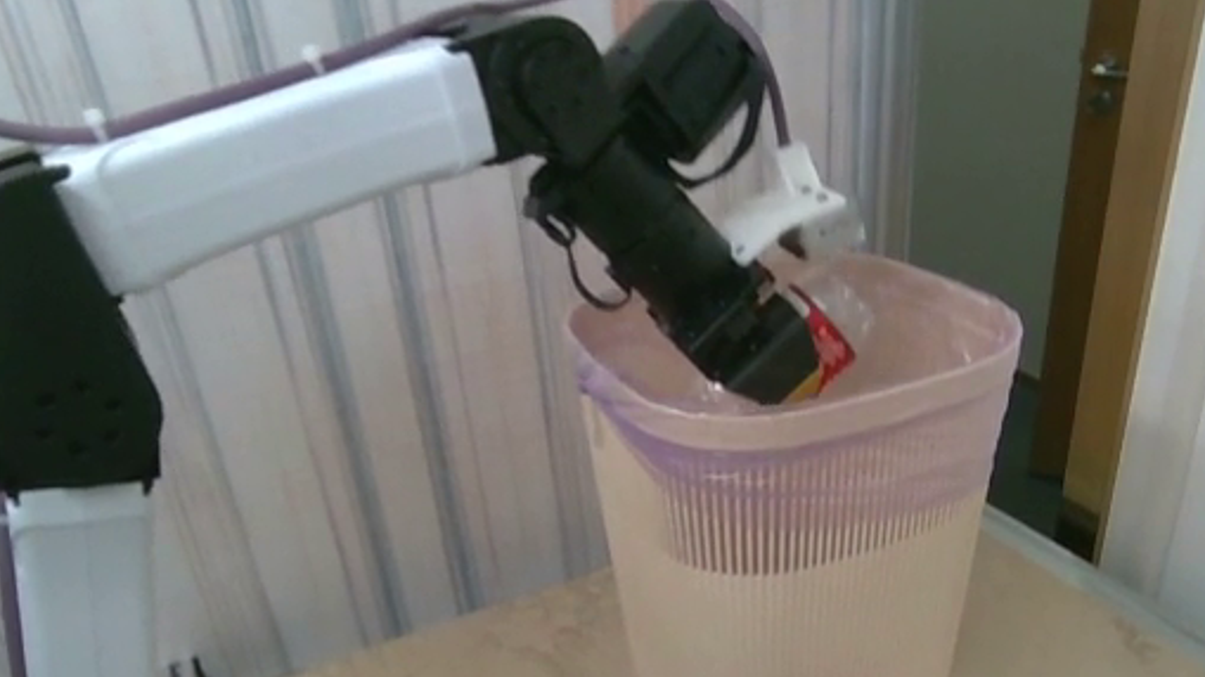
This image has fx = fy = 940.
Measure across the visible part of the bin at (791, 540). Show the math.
Real span: about 23.3 cm
Edge pixels: (615, 566), (982, 495)
Apparent span = sqrt((982 - 615)^2 + (566 - 495)^2) = 374 px
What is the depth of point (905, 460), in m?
0.502
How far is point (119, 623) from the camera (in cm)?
43.1
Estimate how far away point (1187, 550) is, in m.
0.811
